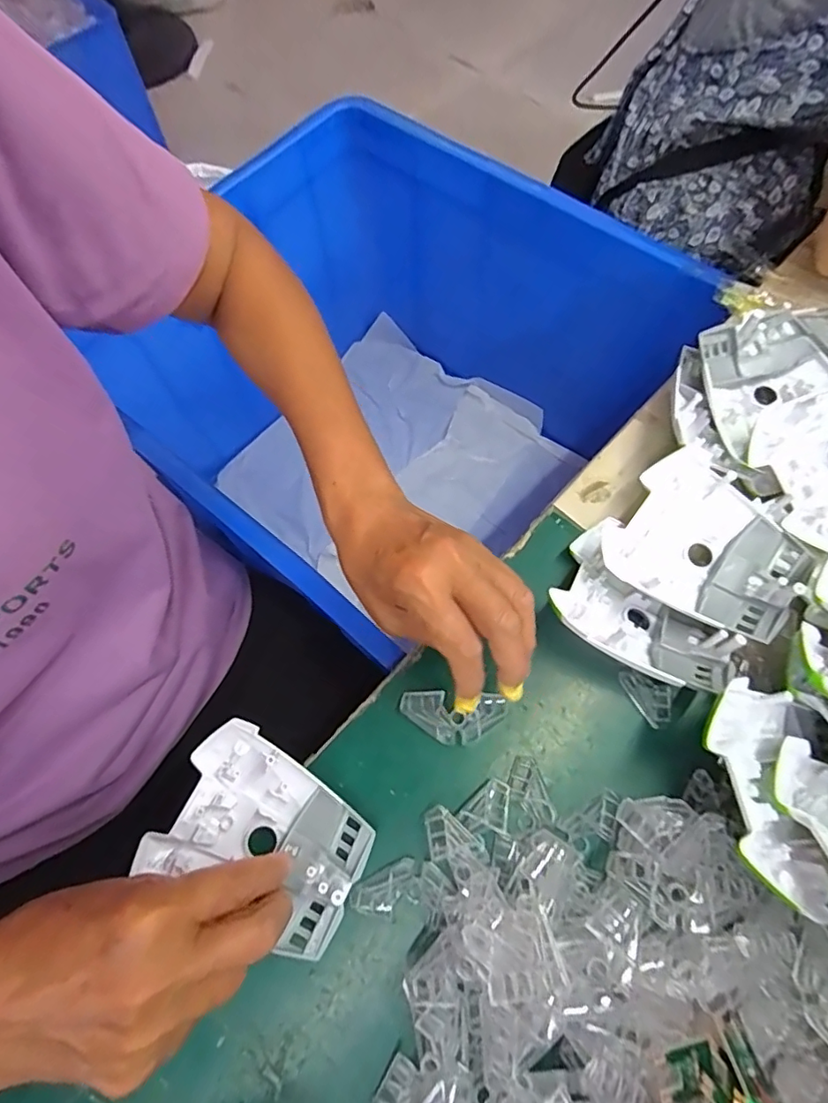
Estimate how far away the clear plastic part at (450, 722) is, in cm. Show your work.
Edges: (398, 704), (506, 712)
Real size ~ 6.5 cm
Size in pixels = sqrt((506 - 398)**2 + (712 - 704)**2) = 108 px
Focal length ~ 530 px
Distance = focal length * real size / size in pixels = 530 * 6.5 / 108 = 31.9 cm
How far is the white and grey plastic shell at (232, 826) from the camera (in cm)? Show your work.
Edges: (143, 835), (332, 938)
Real size ~ 11.8 cm
Size in pixels = sqrt((332 - 143)**2 + (938 - 835)**2) = 215 px
Distance = focal length * real size / size in pixels = 530 * 11.8 / 215 = 29.1 cm
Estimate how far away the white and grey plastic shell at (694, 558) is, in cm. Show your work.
Edges: (605, 526), (767, 644)
Real size ~ 12.6 cm
Size in pixels = sqrt((767 - 605)**2 + (644 - 526)**2) = 200 px
Distance = focal length * real size / size in pixels = 530 * 12.6 / 200 = 33.4 cm
